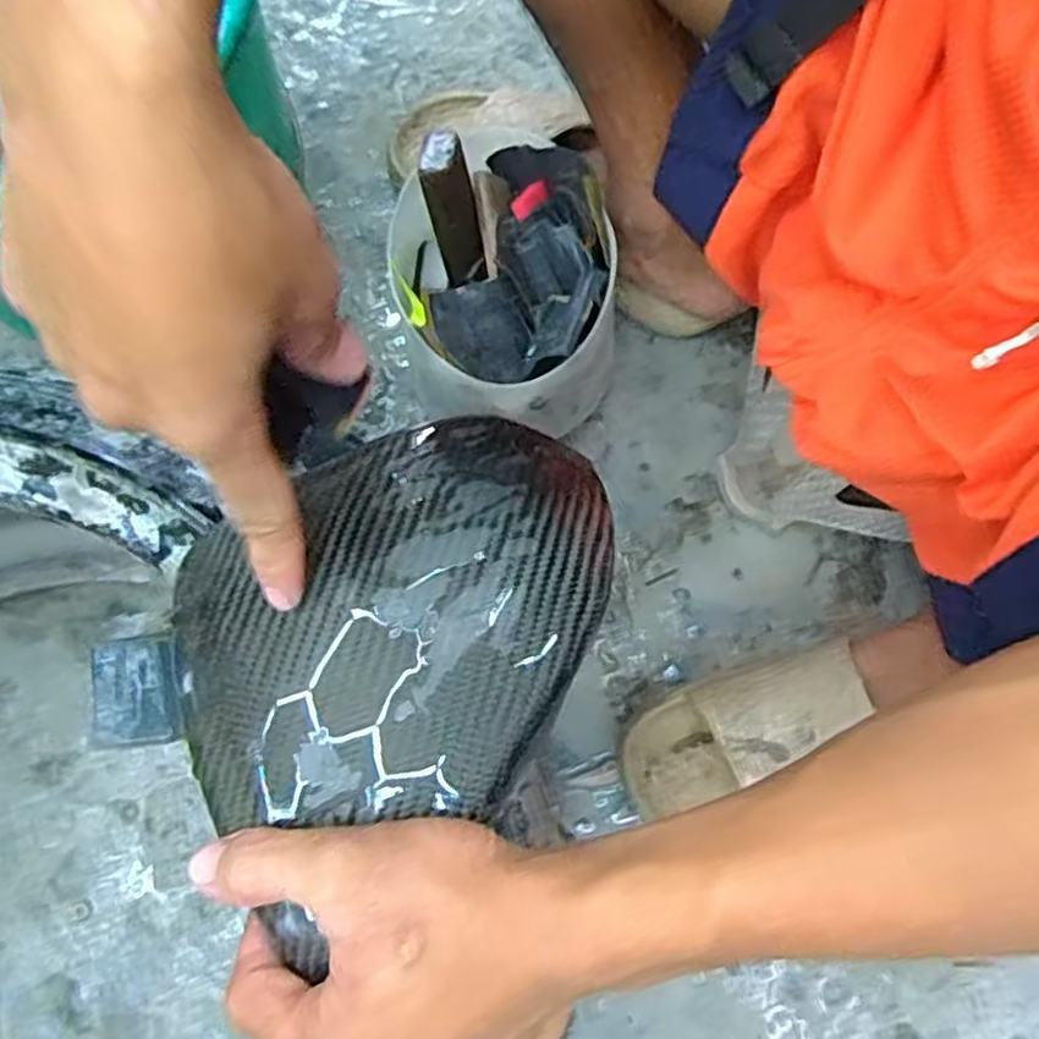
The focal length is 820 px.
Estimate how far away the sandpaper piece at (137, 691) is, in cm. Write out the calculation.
Edge pixels: (137, 636), (137, 746)
True size ≈ 7.5 cm
Apparent size = 746 − 636 = 110 px
Depth = focal length × true size / apparent size = 820 × 7.5 / 110 = 55.9 cm
